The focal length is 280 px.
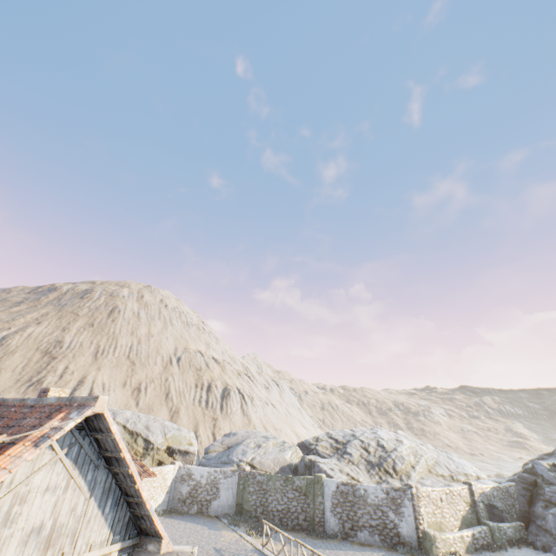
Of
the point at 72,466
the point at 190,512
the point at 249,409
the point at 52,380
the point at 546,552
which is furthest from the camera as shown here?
the point at 249,409

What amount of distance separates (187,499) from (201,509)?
136 centimetres

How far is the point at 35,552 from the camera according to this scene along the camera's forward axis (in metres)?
5.23

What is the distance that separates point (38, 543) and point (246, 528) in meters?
17.0

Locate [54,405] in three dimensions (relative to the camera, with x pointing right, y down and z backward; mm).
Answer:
(-5089, 2895, -6324)

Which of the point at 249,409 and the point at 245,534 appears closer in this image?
the point at 245,534

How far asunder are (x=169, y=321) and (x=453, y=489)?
243 feet

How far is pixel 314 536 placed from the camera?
1758 cm

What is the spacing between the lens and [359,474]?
908 inches

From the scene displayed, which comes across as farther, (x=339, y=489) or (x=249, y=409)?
(x=249, y=409)

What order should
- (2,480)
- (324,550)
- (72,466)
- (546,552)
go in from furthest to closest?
(546,552) > (324,550) > (72,466) > (2,480)

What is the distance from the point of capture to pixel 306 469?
2288cm

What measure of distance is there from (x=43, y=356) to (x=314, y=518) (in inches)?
2069

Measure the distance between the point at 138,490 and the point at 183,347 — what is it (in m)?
68.2

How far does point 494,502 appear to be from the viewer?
778 inches

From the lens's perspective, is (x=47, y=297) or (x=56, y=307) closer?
(x=56, y=307)

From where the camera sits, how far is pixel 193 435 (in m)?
30.2

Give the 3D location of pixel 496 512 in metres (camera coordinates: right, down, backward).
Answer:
(15.35, 16.45, -19.53)

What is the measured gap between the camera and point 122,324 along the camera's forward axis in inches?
2571

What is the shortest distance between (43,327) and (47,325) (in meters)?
0.81

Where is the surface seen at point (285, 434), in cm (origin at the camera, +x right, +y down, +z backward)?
(141, 2988, -5297)

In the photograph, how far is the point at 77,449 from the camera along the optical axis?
6.16 m

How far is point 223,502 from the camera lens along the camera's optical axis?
21391 mm
